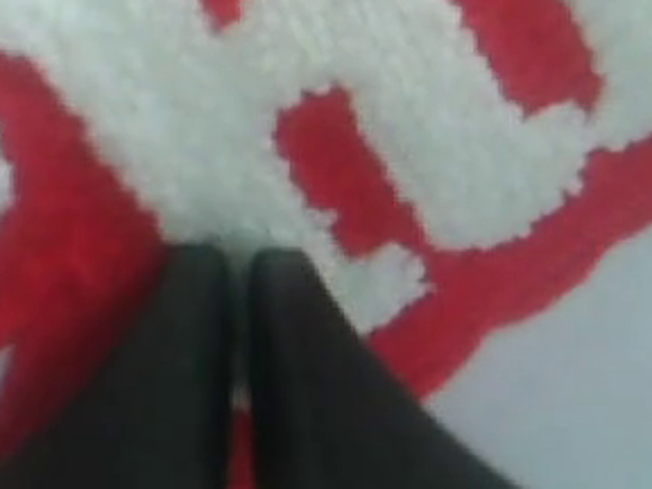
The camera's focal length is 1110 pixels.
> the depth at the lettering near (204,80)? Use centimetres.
It's roughly 11.3 cm from the lens.
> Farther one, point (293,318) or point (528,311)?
I'd go with point (528,311).
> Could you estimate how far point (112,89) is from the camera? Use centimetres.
Its depth is about 11.0 cm.
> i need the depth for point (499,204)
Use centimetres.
Roughly 13.1 cm.
